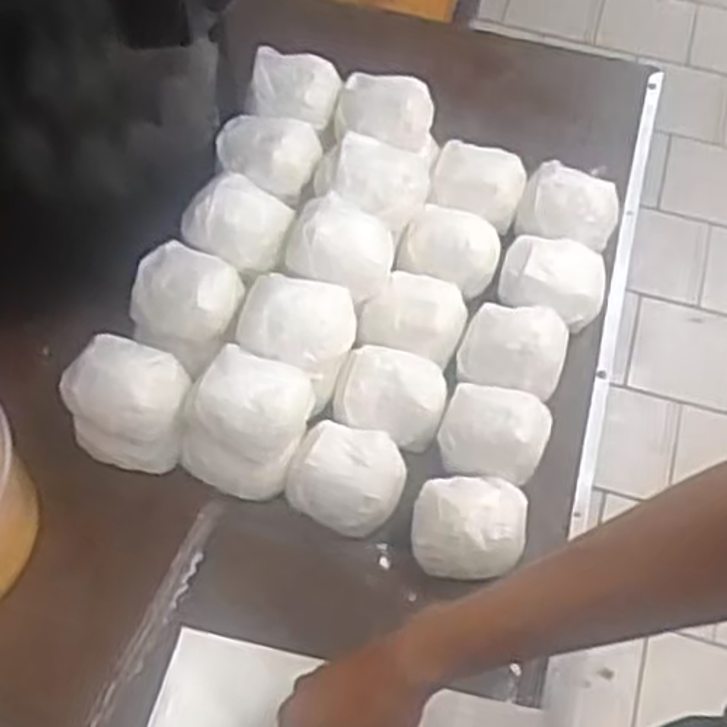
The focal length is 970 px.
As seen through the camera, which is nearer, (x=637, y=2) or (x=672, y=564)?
(x=672, y=564)

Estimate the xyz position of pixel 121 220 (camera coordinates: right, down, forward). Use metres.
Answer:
(-0.193, -0.114, 0.783)

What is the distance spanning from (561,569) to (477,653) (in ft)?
0.223

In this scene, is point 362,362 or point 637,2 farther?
point 637,2

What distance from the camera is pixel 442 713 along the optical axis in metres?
0.637

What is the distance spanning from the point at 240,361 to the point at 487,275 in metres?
0.232

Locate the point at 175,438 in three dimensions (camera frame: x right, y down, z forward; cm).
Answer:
(-13.9, 5.6, 72.1)

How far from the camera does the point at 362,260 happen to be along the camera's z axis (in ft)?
2.512

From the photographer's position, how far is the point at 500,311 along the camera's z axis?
2.570 ft

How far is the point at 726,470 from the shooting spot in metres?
0.482

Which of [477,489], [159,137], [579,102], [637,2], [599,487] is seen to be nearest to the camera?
[477,489]

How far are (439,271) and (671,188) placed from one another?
126.9 cm

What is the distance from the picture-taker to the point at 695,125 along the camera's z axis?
2.049 metres

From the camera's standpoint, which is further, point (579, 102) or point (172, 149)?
point (579, 102)

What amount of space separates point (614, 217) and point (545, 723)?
0.430m

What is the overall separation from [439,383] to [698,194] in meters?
1.356

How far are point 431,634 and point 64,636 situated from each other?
36.5 cm

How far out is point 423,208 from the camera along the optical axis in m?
0.822

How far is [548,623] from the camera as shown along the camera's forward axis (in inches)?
20.24

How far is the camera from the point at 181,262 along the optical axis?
75.8cm

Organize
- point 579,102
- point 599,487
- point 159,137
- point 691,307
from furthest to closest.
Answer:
point 691,307 > point 599,487 > point 579,102 > point 159,137

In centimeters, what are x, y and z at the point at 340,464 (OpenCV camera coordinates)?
(-1.6, 7.4, 70.4)

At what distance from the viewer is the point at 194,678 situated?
66.7 cm
